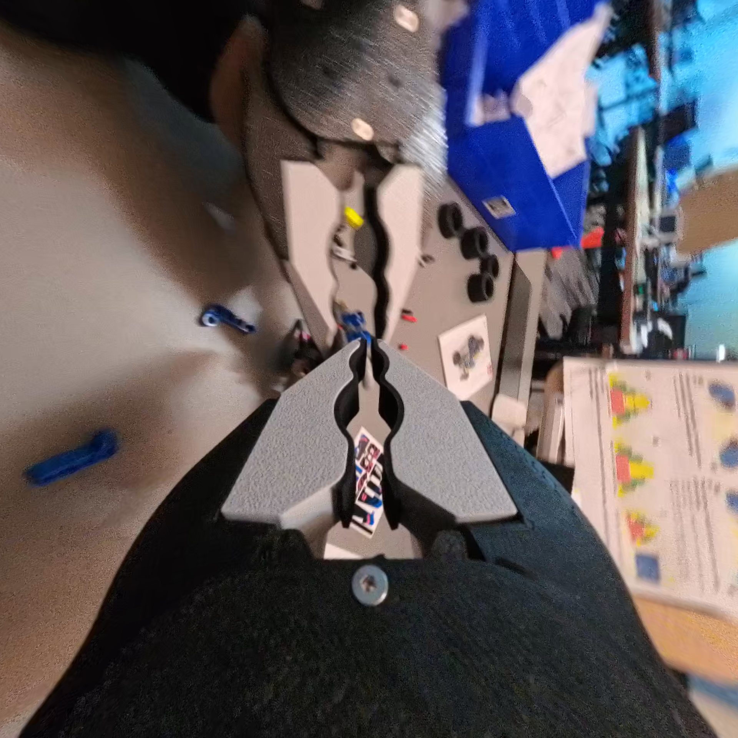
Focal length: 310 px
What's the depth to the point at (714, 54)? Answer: 405.7 centimetres
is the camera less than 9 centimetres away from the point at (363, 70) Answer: nope
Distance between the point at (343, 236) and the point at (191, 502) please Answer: 25.6 centimetres
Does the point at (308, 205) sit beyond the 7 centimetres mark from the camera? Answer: yep
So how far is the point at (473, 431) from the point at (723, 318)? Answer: 634.9 centimetres
